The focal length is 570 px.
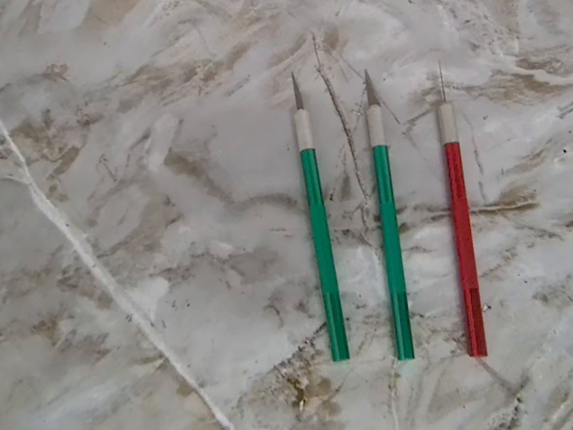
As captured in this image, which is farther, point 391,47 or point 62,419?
point 391,47

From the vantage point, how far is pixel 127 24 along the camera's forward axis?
0.308 meters

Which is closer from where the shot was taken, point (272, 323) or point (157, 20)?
point (272, 323)

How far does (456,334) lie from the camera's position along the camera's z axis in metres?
0.259

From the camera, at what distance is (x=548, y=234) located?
0.269 metres

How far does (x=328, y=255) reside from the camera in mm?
266

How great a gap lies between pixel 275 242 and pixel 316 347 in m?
0.048

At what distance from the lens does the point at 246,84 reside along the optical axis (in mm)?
295

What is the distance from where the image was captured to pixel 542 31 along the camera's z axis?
11.67 inches

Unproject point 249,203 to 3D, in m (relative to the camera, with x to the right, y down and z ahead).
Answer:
(-0.018, -0.006, 0.279)

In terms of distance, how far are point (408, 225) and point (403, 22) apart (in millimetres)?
106

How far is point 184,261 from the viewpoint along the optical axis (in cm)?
27.3

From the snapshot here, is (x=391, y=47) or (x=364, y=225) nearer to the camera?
(x=364, y=225)

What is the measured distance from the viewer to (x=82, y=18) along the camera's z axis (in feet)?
1.016

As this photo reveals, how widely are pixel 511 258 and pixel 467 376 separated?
5.4cm

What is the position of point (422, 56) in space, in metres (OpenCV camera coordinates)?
(0.072, -0.079, 0.296)

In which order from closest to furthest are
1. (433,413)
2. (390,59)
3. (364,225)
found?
(433,413) → (364,225) → (390,59)

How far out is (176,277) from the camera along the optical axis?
0.888 ft

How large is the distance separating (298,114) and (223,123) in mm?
39

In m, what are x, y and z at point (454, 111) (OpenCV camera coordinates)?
(0.084, -0.049, 0.282)

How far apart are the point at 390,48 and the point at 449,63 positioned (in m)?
0.032

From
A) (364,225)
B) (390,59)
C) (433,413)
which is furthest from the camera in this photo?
(390,59)

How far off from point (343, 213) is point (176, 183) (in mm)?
83
